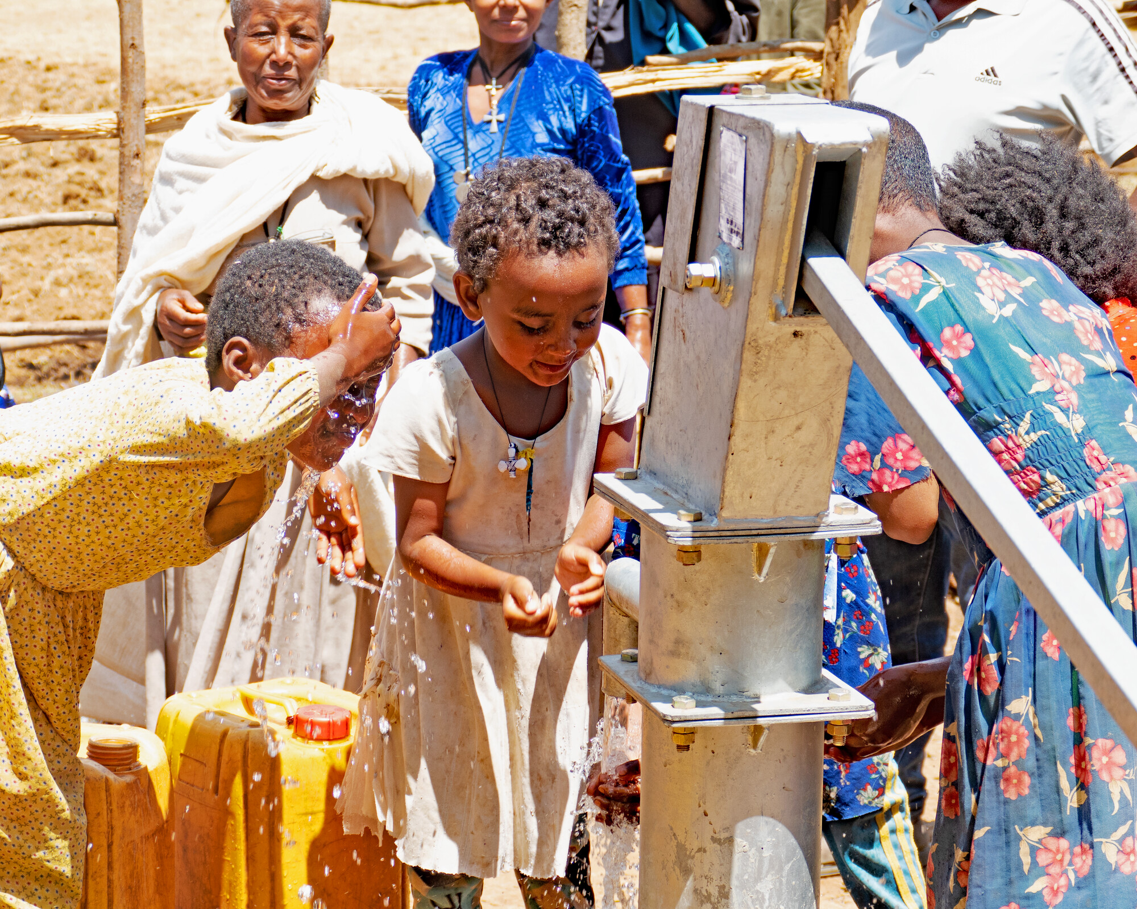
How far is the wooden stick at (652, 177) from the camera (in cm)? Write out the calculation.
Edges: (632, 177), (671, 172)
True span ~ 16.8 cm
Span in the image = sqrt((671 - 632)**2 + (177 - 172)**2) = 39 px
Focal length ~ 1260 px
Depth = focal length * true span / span in the image = 1260 * 16.8 / 39 = 542.8 cm
